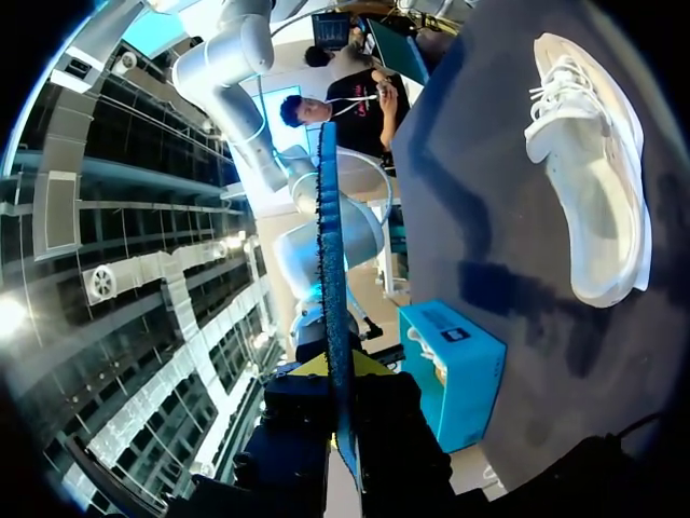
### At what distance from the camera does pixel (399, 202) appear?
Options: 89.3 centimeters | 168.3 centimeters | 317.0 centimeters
168.3 centimeters

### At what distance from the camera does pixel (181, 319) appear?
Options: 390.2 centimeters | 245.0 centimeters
390.2 centimeters

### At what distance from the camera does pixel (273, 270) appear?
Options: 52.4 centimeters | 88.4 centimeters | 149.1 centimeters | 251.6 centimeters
251.6 centimeters

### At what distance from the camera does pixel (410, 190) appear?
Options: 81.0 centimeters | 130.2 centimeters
81.0 centimeters

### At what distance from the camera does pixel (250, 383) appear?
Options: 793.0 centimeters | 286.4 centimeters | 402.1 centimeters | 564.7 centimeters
564.7 centimeters

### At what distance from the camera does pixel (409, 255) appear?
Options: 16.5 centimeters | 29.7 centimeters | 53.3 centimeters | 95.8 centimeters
95.8 centimeters

